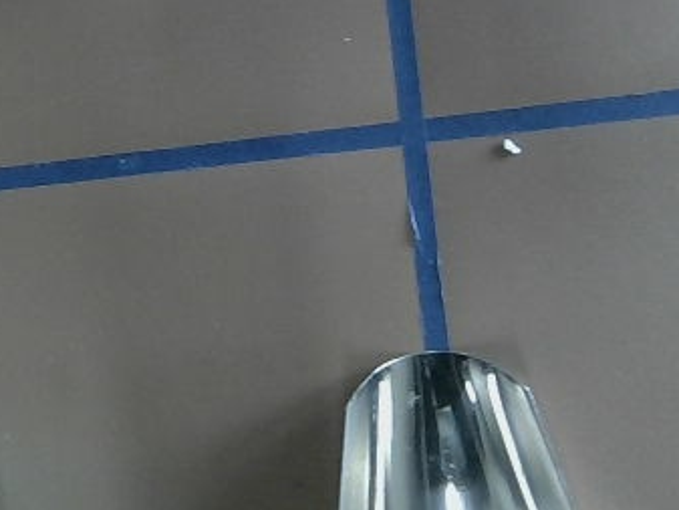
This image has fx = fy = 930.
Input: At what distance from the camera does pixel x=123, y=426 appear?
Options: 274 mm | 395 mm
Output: 395 mm
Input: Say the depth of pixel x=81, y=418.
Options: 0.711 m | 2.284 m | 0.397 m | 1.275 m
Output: 0.397 m
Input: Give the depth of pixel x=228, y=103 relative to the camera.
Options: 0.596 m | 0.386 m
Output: 0.386 m
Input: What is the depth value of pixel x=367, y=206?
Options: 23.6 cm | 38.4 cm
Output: 38.4 cm
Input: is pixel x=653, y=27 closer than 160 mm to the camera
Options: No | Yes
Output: No
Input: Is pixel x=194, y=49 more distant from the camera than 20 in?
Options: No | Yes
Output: No
